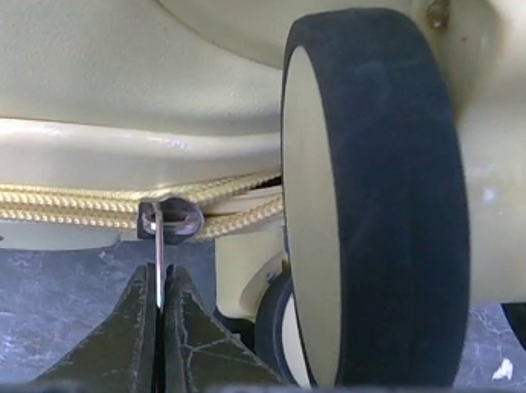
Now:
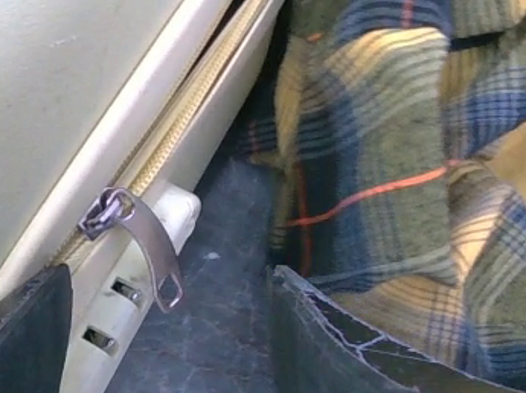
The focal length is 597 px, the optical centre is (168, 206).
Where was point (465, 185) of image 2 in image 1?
out of view
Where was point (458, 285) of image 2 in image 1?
out of view
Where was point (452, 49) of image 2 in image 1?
out of view
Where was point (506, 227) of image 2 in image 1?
out of view
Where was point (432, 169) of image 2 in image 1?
out of view
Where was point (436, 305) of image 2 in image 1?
out of view
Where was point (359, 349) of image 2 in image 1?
on the gripper
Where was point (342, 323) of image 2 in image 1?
on the gripper
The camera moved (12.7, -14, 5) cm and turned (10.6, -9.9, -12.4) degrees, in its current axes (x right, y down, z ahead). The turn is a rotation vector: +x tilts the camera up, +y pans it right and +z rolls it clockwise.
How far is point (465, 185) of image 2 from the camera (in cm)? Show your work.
In image 1: out of view, so can't triangulate
Depth ≈ 21.6 cm
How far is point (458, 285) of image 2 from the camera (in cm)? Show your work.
In image 1: out of view, so can't triangulate
Depth ≈ 19.3 cm
